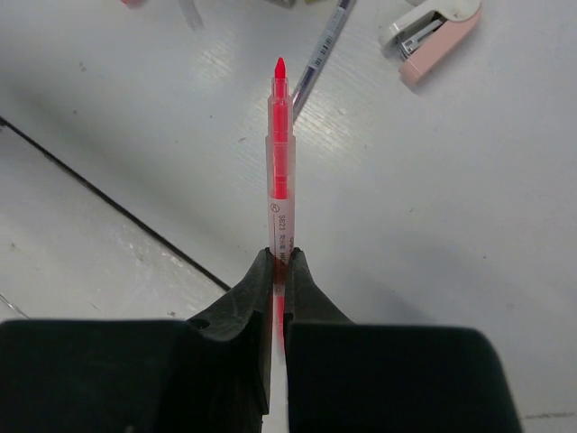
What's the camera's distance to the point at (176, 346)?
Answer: Depth: 3.5 cm.
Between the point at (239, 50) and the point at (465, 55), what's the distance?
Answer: About 17.3 cm, straight-line.
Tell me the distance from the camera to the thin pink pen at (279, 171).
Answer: Around 12.0 cm.
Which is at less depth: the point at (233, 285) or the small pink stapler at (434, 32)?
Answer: The small pink stapler at (434, 32), I think.
